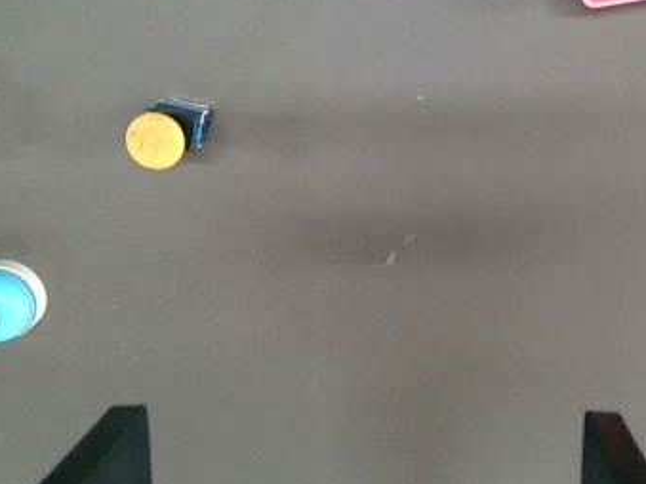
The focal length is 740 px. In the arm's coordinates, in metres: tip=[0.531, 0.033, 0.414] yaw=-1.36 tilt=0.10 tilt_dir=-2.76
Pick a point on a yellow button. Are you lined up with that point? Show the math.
Yellow button: pixel (153, 138)
Spot straight below the gripper: (392, 122)
Error right in the picture ≈ -0.161 m
Error up in the picture ≈ 0.005 m, ignoring height (the point only appears below the landing spot because of the viewpoint)
Picture right, in the arm's axes = (cos(yaw), sin(yaw)) = (cos(-1.36), sin(-1.36)) = (0.209, -0.978)
Picture up, in the arm's axes = (-sin(yaw), cos(yaw)) = (0.978, 0.209)
Move = error right · picture right + error up · picture up = -0.161 · (0.209, -0.978) + 0.005 · (0.978, 0.209) = (-0.029, 0.159) m
New position = tip + move = (0.531, 0.033) + (-0.029, 0.159) = (0.502, 0.192) m
Length of the move = √((-0.029)² + 0.159²) = 0.162 m
Lined up (within 0.02 m)? 0.162 ≥ 0.02, so no
